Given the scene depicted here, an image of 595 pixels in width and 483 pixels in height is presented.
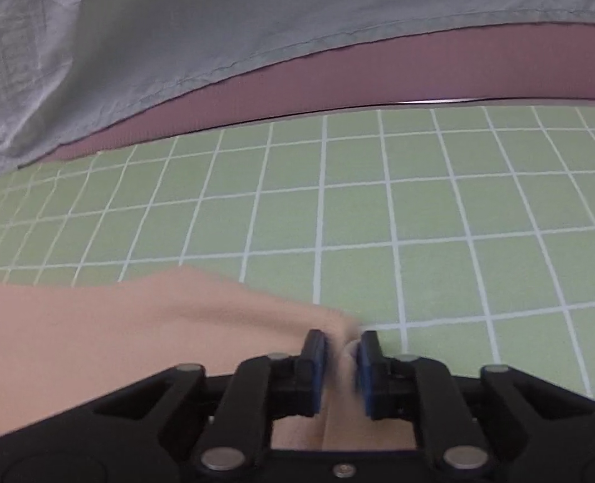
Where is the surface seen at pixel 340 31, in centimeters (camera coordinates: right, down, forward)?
(2.7, -14.8, 26.6)

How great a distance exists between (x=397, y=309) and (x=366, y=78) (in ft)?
0.597

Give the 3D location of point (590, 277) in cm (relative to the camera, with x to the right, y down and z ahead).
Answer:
(13.9, 1.8, 16.2)

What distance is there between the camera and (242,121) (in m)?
0.306

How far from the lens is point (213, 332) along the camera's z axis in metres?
0.169

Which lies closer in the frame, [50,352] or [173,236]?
[50,352]

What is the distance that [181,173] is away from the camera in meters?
0.276

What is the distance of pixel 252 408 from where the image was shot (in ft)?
0.237

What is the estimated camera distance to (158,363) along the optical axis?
162 mm

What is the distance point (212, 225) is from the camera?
235mm

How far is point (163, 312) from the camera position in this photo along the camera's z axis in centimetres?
19.7

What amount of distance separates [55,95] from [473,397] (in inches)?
14.41

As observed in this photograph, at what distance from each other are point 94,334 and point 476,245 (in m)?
0.202

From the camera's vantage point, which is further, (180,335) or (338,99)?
(338,99)

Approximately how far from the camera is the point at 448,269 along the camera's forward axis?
185 mm

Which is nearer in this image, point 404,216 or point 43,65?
point 404,216

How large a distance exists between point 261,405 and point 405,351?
0.341 feet

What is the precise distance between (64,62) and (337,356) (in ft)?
1.005

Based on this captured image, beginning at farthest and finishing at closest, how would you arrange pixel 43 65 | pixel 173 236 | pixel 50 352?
1. pixel 43 65
2. pixel 173 236
3. pixel 50 352

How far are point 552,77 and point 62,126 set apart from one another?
16.22 inches

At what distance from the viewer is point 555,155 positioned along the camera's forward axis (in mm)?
221

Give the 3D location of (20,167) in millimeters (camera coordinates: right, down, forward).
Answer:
(-284, -72, 347)

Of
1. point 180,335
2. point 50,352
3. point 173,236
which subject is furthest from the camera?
point 173,236
